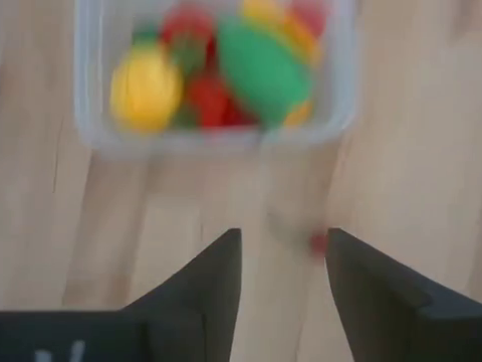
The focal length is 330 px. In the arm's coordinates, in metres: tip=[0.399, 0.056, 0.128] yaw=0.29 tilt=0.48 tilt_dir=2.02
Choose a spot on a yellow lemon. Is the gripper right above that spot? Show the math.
Yellow lemon: pixel (145, 87)
Spot straight below the gripper: (286, 227)
Error right in the picture ≈ -0.087 m
Error up in the picture ≈ 0.086 m
Picture right, in the arm's axes = (cos(yaw), sin(yaw)) = (cos(0.29), sin(0.29)) = (0.958, 0.286)
Picture up, in the arm's axes = (-sin(yaw), cos(yaw)) = (-0.286, 0.958)
Move = error right × picture right + error up × picture up = -0.087 × (0.958, 0.286) + 0.086 × (-0.286, 0.958) = (-0.108, 0.058) m
Target = tip + move = (0.399, 0.056) + (-0.108, 0.058) = (0.291, 0.114) m
Distance to move = √((-0.108)² + 0.058²) = 0.123 m
Lined up (within 0.02 m)? 0.123 ≥ 0.02, so no
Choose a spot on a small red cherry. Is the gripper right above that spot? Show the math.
Small red cherry: pixel (317, 242)
Spot straight below the gripper: (286, 227)
Error right in the picture ≈ 0.023 m
Error up in the picture ≈ -0.011 m
Picture right, in the arm's axes = (cos(yaw), sin(yaw)) = (cos(0.29), sin(0.29)) = (0.958, 0.286)
Picture up, in the arm's axes = (-sin(yaw), cos(yaw)) = (-0.286, 0.958)
Move = error right × picture right + error up × picture up = 0.023 × (0.958, 0.286) + (-0.011) × (-0.286, 0.958) = (0.025, -0.004) m
Target = tip + move = (0.399, 0.056) + (0.025, -0.004) = (0.424, 0.052) m
Distance to move = √(0.025² + (-0.004)²) = 0.025 m
Lined up (within 0.02 m)? 0.025 ≥ 0.02, so no
